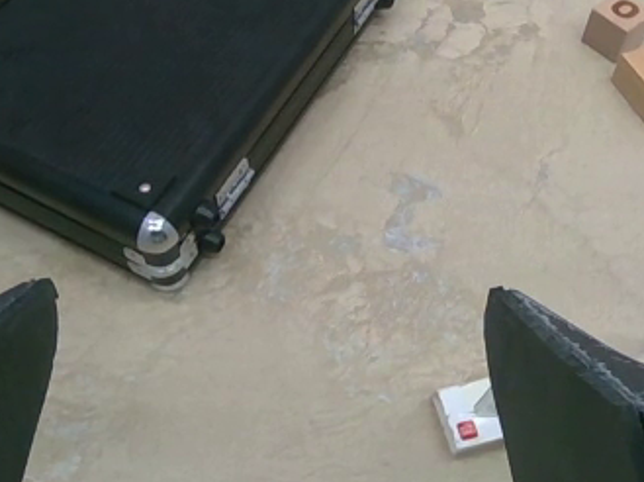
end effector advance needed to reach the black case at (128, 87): 24.9 centimeters
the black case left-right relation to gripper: left
